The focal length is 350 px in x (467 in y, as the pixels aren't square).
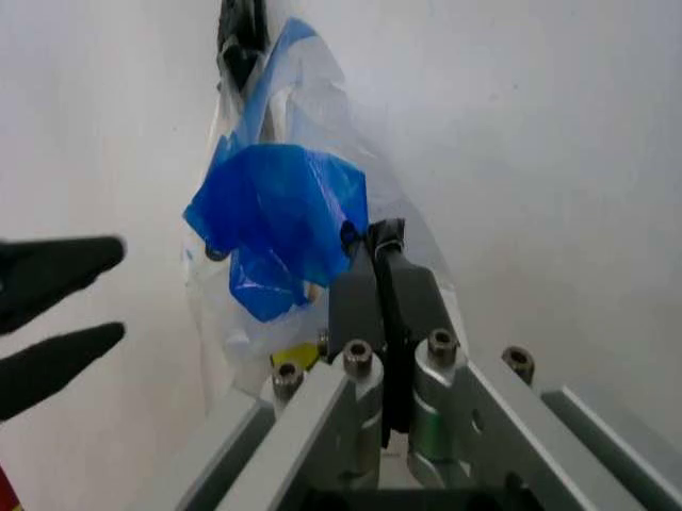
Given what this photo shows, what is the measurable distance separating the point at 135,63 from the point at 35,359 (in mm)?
314

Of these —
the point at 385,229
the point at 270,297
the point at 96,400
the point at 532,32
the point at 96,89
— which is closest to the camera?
the point at 385,229

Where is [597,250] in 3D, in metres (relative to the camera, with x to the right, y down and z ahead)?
(0.256, -0.005, 0.340)

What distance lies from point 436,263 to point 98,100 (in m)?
0.440

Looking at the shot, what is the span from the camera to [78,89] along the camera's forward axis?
1.430 feet

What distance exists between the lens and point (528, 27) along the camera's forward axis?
308 millimetres

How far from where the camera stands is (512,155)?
13.28 inches

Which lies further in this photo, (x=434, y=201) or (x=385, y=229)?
(x=434, y=201)

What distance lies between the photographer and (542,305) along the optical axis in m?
0.365

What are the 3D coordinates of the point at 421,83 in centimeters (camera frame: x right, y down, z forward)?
(8.2, -12.9, 34.1)

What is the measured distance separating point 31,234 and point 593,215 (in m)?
0.739

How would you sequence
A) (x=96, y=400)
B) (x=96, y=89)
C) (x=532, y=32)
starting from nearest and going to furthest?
(x=532, y=32) < (x=96, y=89) < (x=96, y=400)

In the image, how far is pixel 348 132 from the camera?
0.366 metres

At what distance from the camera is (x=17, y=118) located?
471 millimetres

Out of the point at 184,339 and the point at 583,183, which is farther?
the point at 184,339

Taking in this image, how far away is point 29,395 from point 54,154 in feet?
1.304

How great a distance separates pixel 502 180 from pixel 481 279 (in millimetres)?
82

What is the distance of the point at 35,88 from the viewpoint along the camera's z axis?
45.1 centimetres

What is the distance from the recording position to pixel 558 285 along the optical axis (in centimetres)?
35.7

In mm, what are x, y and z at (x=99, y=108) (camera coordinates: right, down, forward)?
(-302, -142, 435)

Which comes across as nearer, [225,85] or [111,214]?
[225,85]

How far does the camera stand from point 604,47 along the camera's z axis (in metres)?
0.298

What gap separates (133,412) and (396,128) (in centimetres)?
53.8
